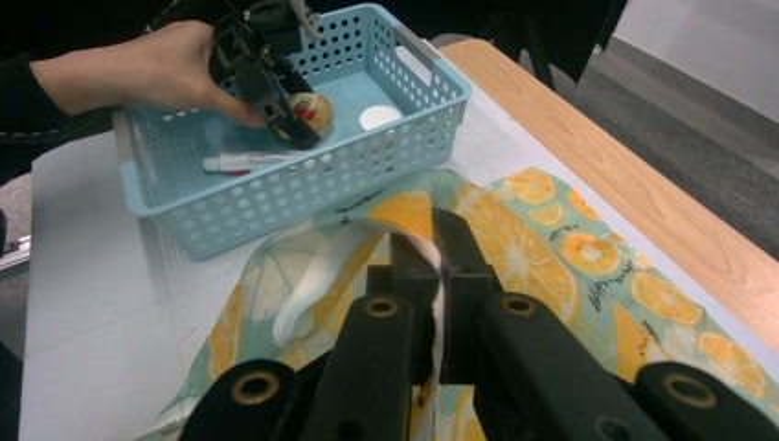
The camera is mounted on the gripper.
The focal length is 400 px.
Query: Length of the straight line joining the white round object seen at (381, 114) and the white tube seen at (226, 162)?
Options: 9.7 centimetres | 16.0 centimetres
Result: 16.0 centimetres
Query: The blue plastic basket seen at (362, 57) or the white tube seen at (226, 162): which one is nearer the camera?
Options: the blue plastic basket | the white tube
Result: the white tube
